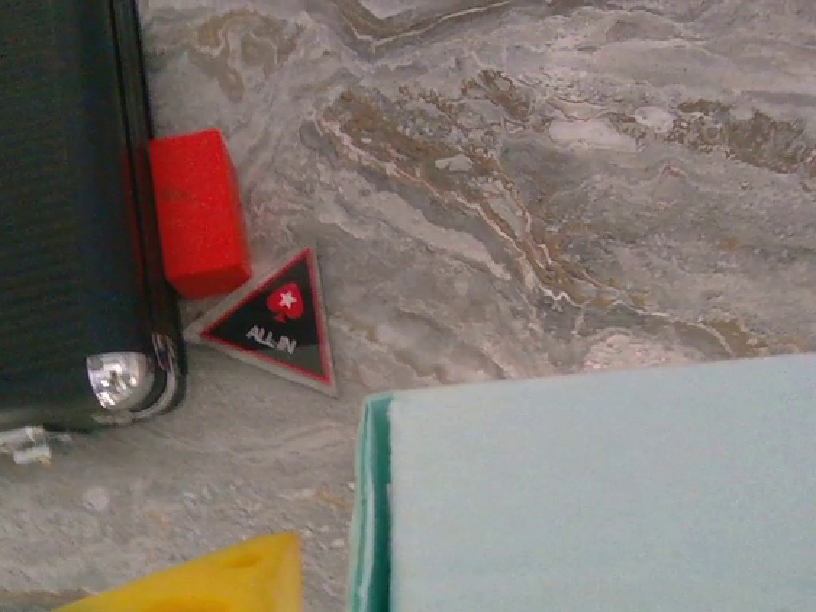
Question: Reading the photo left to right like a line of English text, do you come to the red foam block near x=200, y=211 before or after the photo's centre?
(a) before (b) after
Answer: a

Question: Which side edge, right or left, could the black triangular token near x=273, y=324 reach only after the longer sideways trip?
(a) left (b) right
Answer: b

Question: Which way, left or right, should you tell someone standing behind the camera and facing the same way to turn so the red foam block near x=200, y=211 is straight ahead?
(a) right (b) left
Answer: b

